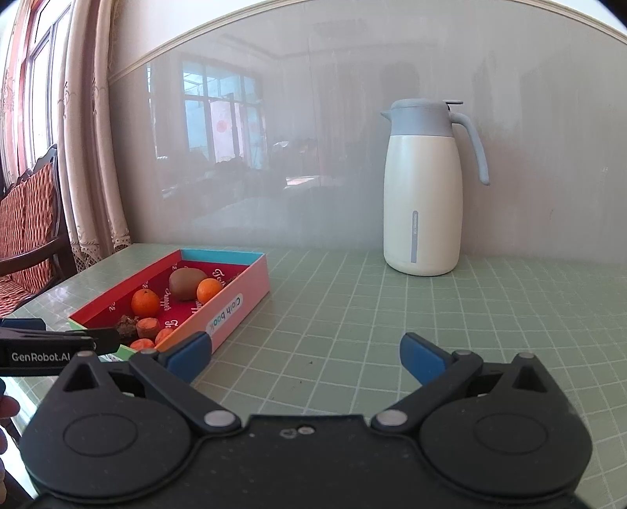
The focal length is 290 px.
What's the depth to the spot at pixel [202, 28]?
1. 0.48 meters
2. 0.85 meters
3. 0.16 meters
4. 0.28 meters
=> 1
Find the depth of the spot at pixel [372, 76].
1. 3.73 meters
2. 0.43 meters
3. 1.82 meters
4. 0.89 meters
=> 2
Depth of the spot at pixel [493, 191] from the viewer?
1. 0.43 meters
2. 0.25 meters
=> 1
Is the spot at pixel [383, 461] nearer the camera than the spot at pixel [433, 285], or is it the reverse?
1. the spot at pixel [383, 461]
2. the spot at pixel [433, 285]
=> 1
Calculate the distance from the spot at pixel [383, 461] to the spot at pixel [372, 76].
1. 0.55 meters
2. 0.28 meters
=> 1
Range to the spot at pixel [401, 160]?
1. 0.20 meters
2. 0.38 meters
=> 2
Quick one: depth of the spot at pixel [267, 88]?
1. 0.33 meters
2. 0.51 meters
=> 2
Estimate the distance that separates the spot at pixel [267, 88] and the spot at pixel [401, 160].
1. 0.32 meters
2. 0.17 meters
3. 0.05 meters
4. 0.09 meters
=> 1
